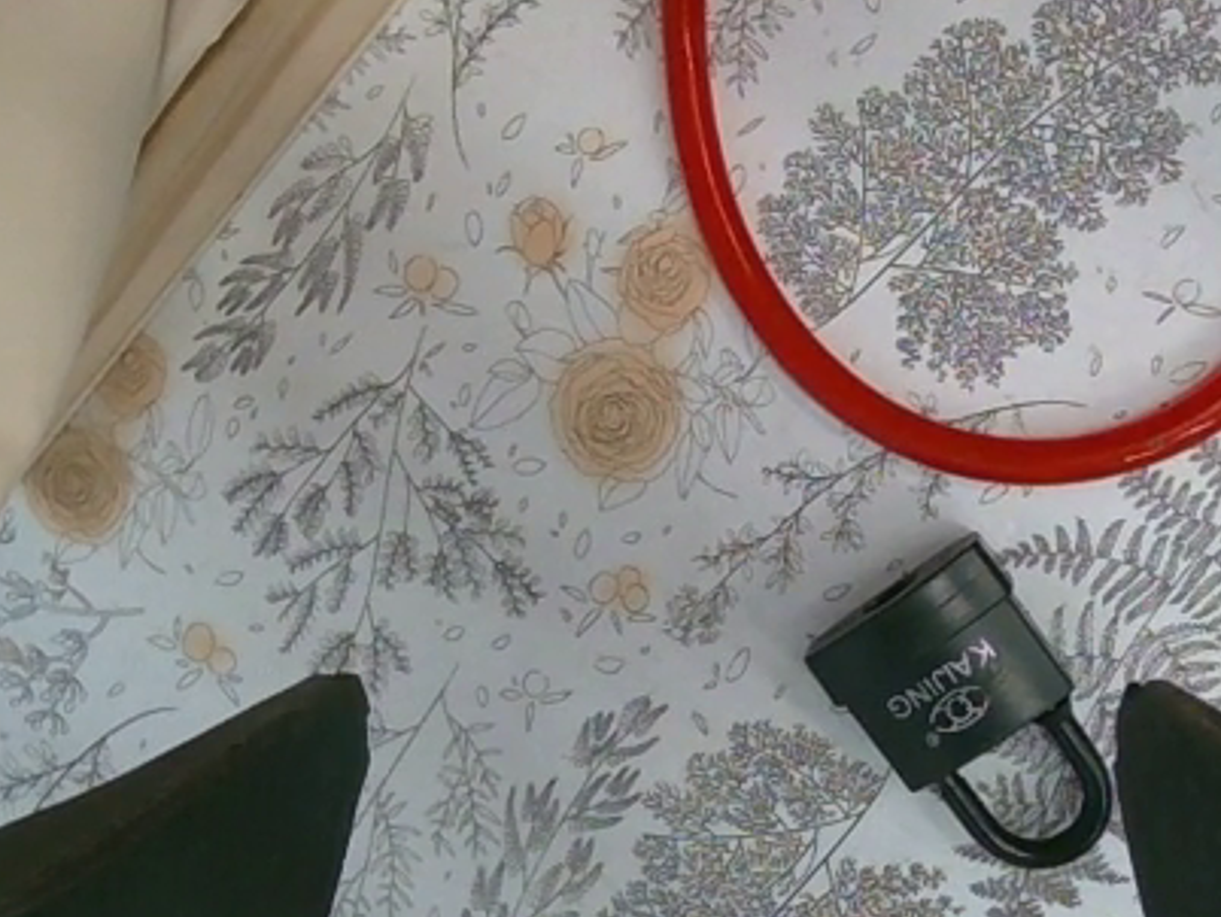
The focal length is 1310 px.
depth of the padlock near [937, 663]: 33.9 centimeters
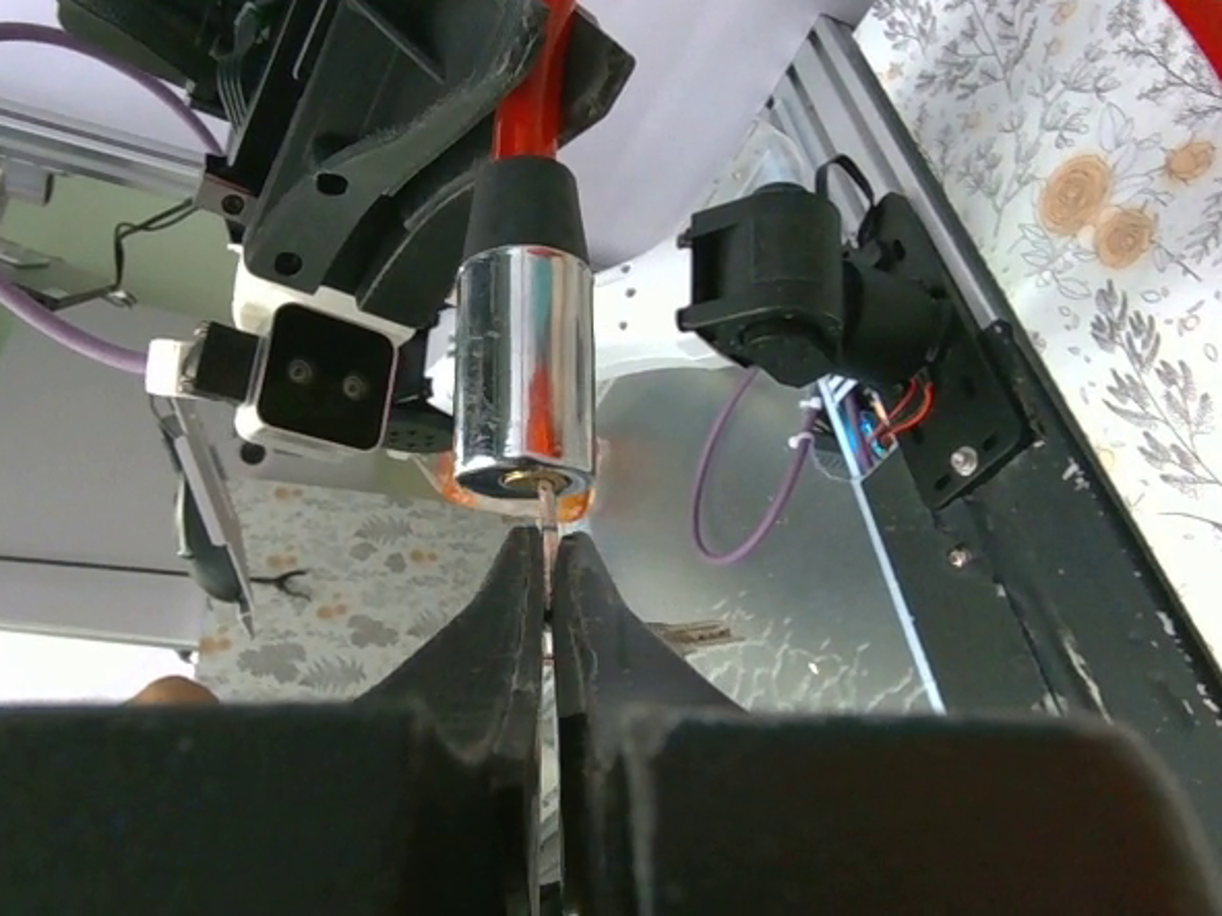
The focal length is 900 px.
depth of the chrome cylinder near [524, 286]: 15.5 centimeters
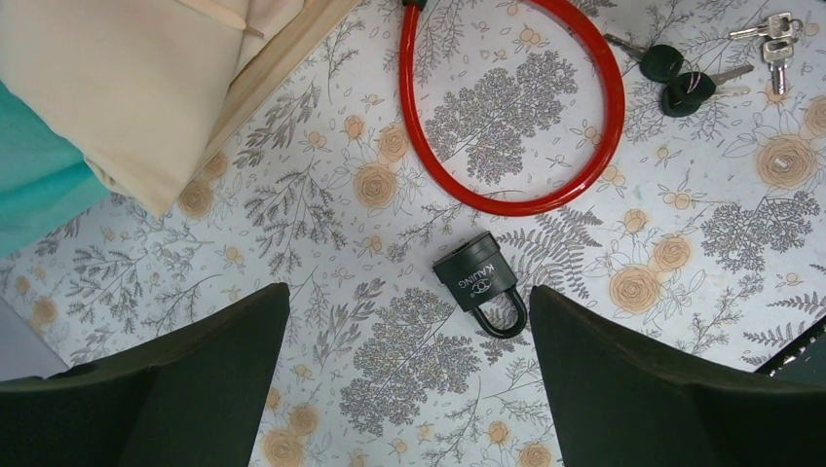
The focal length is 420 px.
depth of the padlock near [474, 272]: 34.0 centimeters
